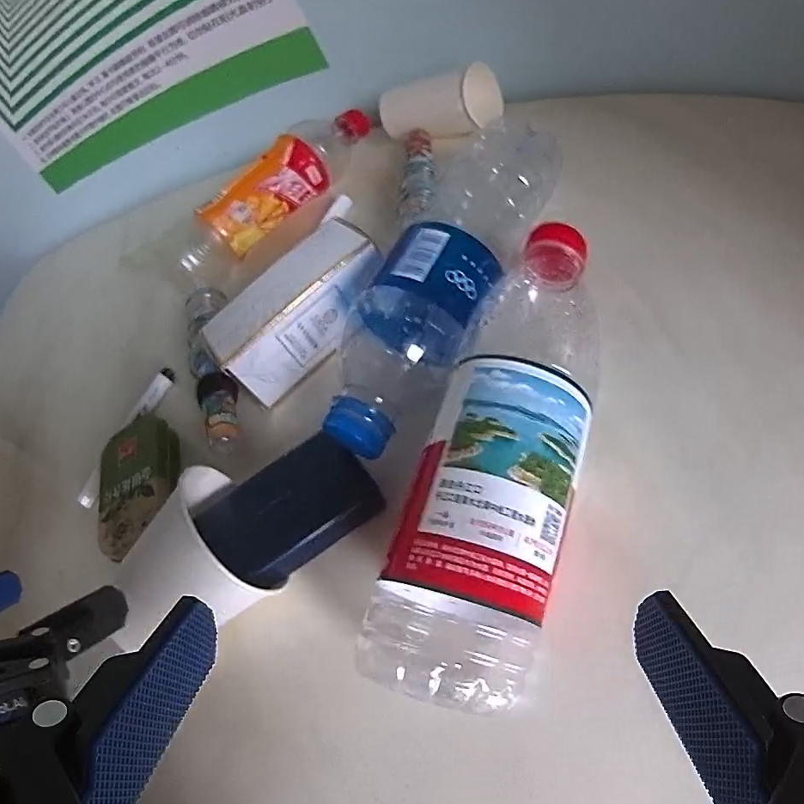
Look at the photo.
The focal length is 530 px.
| the bottle @ (458, 607) measured width | 56mm. |
| nearer item, the bottle @ (458, 607) vs the white box @ (281, 328) | The bottle. |
| the bottle @ (458, 607) to the white box @ (281, 328) dist | 196mm. |
